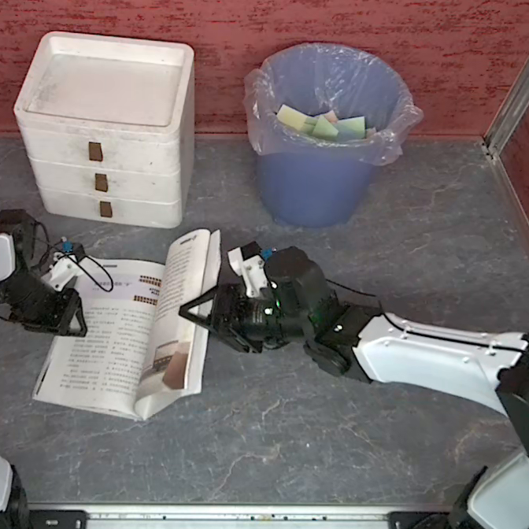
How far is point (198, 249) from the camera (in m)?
0.888
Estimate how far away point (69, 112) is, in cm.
93.4
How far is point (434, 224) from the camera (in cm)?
109.7
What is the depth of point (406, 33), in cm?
106.7
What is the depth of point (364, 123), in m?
1.047
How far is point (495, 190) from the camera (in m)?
1.171
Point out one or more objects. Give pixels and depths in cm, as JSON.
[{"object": "clear bin liner bag", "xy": [304, 79], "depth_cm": 100.6}]
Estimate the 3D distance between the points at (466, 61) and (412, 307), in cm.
49.9
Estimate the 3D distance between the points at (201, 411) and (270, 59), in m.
0.579
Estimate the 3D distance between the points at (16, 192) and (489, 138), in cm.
101.8
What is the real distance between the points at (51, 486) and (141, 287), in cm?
32.2
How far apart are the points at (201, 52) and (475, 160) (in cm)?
62.3
